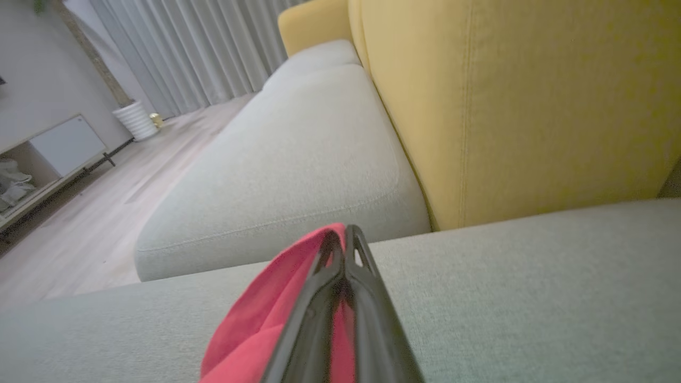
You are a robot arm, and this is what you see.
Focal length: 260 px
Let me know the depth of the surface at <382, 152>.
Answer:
498 mm
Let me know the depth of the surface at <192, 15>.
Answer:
2863 mm
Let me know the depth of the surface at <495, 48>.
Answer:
239 mm
